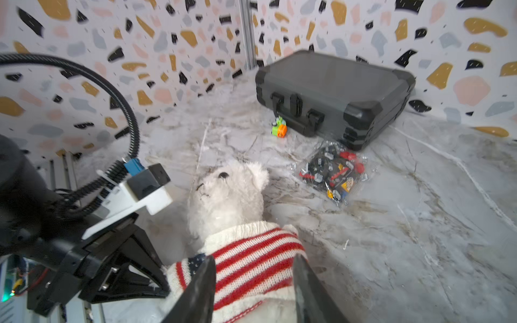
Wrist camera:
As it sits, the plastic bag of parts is four centimetres tall.
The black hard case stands ten centimetres high.
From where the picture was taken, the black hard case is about thirty-five centimetres away.
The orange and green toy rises three centimetres from the work surface.
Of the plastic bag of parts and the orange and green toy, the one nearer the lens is the plastic bag of parts.
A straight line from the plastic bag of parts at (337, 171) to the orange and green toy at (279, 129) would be seventeen centimetres long.
